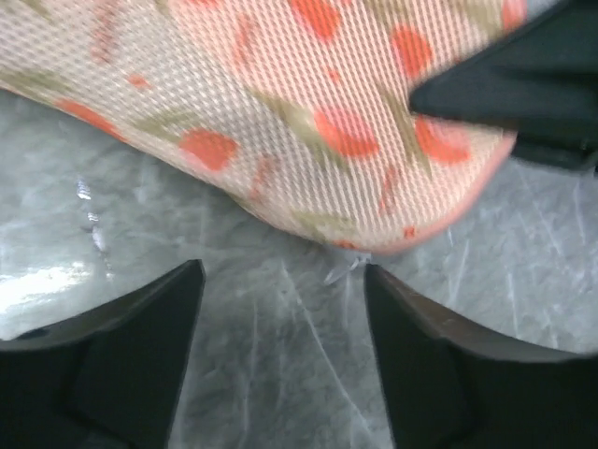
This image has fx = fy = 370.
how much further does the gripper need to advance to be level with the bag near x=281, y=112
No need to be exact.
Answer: 5 cm
